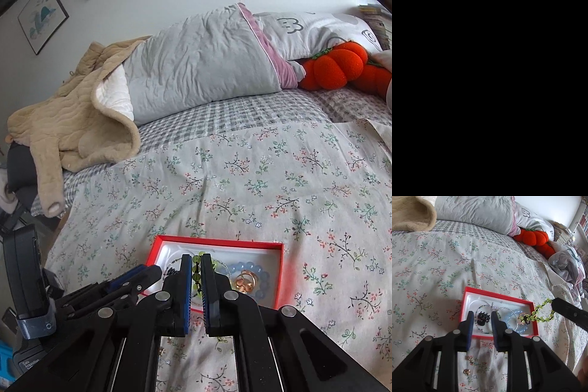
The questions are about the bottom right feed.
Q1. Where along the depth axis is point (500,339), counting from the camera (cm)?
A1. about 7.3 centimetres

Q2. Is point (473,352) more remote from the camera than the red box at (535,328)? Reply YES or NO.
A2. NO

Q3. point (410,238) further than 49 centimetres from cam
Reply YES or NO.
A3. NO

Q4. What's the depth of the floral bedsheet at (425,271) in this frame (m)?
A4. about 0.223 metres

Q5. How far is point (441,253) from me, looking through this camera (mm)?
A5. about 286 millimetres

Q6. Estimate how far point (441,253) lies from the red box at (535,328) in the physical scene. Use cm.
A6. about 38.4 centimetres

